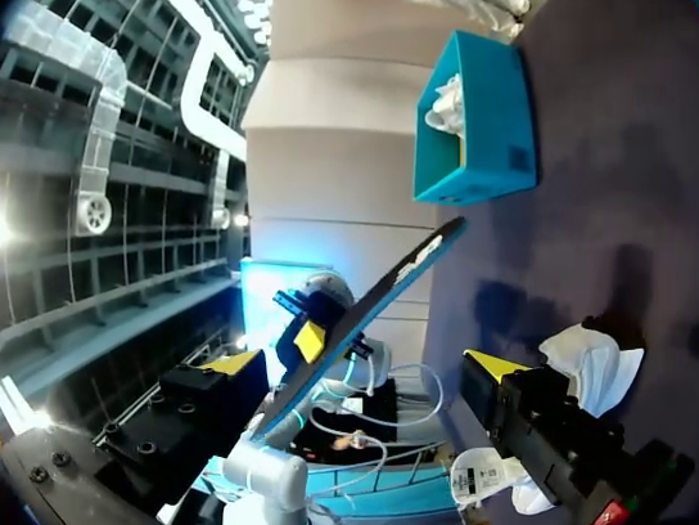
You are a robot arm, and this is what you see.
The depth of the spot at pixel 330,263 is 2.1 meters.
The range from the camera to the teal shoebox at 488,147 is 0.4 meters.
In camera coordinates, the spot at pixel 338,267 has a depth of 2.1 meters.
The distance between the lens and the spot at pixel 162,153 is 3.8 meters.
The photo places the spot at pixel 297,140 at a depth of 1.6 meters.
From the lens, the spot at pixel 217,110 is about 4.7 meters away.
